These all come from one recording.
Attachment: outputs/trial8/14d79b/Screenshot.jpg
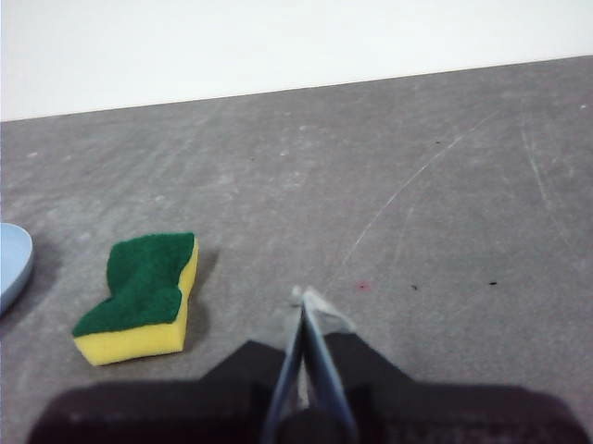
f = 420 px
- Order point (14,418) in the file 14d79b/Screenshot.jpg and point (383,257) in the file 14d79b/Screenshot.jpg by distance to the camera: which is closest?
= point (14,418) in the file 14d79b/Screenshot.jpg
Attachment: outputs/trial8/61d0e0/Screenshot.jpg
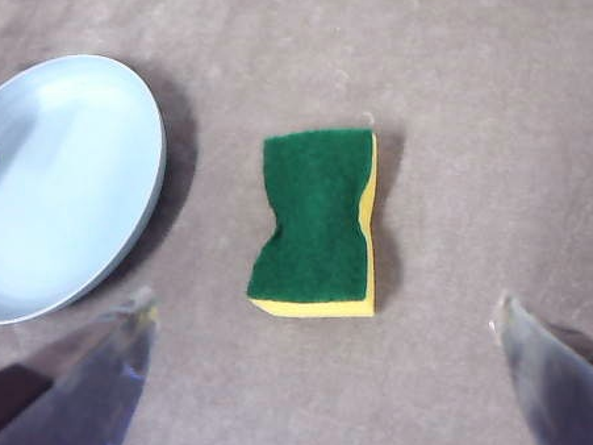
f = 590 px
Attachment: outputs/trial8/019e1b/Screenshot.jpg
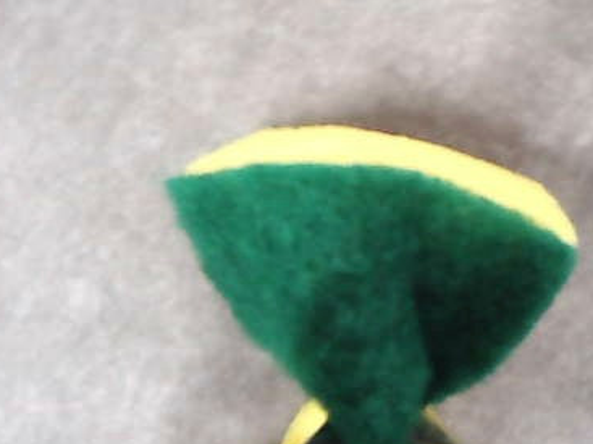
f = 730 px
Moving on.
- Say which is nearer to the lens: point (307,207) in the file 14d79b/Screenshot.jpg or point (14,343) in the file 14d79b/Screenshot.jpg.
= point (14,343) in the file 14d79b/Screenshot.jpg
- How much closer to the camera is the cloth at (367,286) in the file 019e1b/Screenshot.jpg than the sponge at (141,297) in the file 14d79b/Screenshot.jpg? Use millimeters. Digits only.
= 172
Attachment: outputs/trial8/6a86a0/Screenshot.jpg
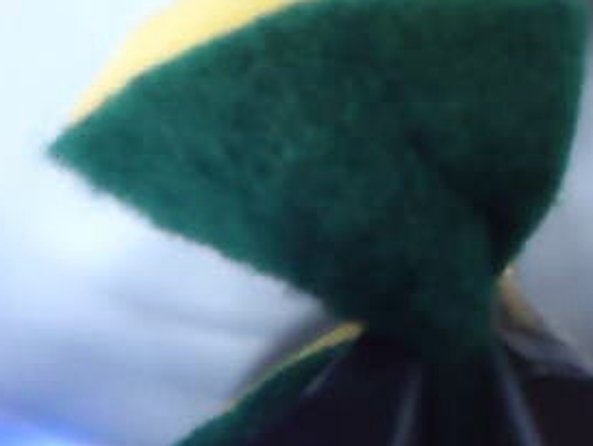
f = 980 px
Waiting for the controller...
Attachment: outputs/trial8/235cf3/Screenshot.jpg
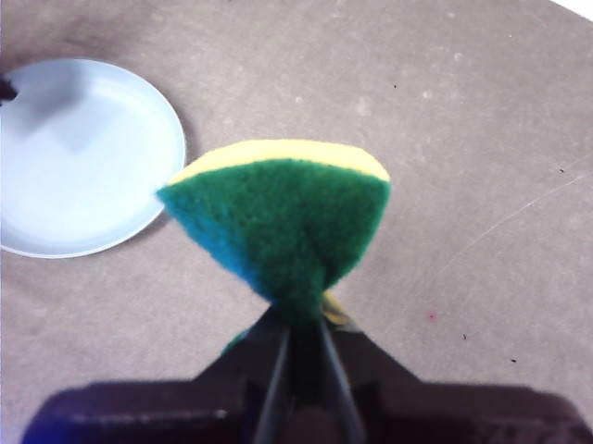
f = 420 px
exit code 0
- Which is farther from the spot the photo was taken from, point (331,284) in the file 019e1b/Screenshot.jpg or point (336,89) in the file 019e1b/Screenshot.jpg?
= point (336,89) in the file 019e1b/Screenshot.jpg
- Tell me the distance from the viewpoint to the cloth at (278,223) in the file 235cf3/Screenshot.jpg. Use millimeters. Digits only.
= 98
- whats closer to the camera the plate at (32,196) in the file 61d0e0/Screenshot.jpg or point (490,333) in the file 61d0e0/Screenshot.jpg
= point (490,333) in the file 61d0e0/Screenshot.jpg
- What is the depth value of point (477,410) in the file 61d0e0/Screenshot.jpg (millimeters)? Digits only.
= 290
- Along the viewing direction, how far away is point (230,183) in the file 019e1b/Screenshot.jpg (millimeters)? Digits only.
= 124
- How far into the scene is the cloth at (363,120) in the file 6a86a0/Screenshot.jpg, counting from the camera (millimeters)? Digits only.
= 121
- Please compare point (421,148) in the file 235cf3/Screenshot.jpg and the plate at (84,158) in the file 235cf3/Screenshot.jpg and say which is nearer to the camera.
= plate at (84,158) in the file 235cf3/Screenshot.jpg
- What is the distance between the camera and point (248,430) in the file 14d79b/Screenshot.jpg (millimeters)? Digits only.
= 56
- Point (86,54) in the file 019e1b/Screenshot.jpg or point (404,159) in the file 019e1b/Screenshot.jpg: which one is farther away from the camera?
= point (86,54) in the file 019e1b/Screenshot.jpg
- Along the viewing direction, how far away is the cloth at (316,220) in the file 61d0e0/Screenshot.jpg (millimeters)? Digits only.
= 318
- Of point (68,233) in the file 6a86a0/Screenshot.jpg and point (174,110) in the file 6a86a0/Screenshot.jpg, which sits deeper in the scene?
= point (68,233) in the file 6a86a0/Screenshot.jpg
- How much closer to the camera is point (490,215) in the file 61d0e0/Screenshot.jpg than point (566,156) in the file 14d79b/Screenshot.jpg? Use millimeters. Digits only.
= 110
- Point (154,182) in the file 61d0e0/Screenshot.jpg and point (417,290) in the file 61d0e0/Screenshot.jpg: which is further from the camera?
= point (154,182) in the file 61d0e0/Screenshot.jpg
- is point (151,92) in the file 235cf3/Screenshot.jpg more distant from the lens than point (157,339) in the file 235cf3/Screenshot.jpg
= Yes.
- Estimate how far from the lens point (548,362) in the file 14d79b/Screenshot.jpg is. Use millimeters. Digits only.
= 239
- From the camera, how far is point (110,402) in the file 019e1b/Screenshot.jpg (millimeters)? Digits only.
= 148
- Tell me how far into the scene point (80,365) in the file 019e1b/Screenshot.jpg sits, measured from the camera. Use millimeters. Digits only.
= 148
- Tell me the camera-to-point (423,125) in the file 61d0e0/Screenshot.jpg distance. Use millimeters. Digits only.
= 352
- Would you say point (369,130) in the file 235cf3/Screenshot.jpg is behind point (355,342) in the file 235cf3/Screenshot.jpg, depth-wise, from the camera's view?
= Yes.
